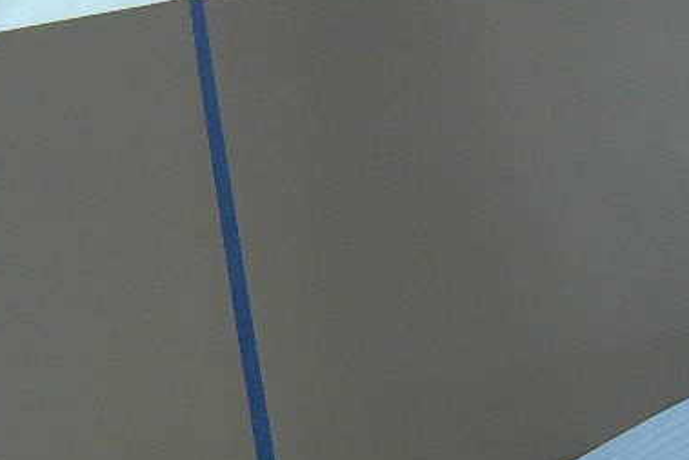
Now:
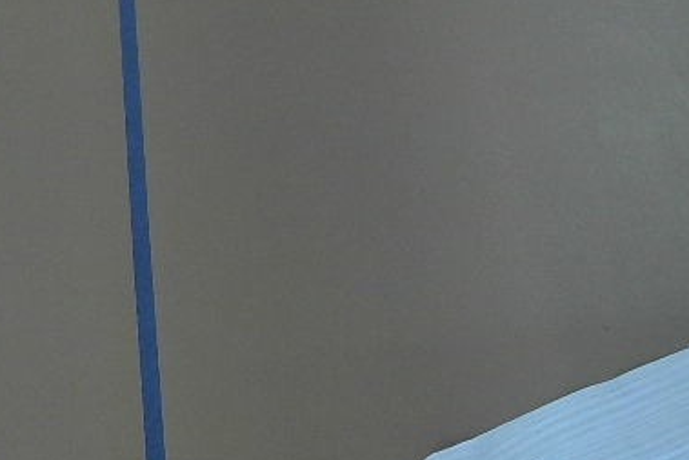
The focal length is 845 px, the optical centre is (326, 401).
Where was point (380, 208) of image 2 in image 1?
[463, 245]
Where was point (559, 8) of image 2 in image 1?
[617, 35]
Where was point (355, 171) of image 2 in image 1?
[435, 213]
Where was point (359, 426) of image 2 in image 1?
[463, 456]
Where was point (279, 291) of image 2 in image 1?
[373, 334]
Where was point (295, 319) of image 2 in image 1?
[391, 359]
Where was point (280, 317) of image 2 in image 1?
[377, 358]
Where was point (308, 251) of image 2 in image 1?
[397, 294]
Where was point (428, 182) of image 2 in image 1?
[506, 216]
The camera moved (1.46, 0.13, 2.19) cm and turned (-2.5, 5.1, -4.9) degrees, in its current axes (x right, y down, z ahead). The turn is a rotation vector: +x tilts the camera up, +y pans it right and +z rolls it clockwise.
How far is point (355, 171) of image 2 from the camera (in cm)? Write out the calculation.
Same point in image 1: (435, 213)
Lens distortion: small
Without the rotation = (435, 213) rotated by (2.5, -5.1, 4.9) degrees = (377, 183)
Parallax in x = 377 − 355 = 22 px
Pixels from centre = 377 − 326 = 51 px
Depth = (focal length × move right − pixels from centre × move ahead) / parallax = (845 × 1.46 − 51 × 2.19) / 22 = (1233.7 − 111.69) / 22 = 1122.01 / 22 = 51.0 cm
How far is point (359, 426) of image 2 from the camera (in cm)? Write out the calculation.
Same point in image 1: (463, 456)
Lens distortion: small
Without the rotation = (463, 456) rotated by (2.5, -5.1, 4.9) degrees = (383, 427)
Parallax in x = 383 − 359 = 24 px
Pixels from centre = 383 − 326 = 57 px
Depth = (focal length × move right − pixels from centre × move ahead) / parallax = (845 × 1.46 − 57 × 2.19) / 24 = (1233.7 − 124.83) / 24 = 1108.87 / 24 = 46.2 cm
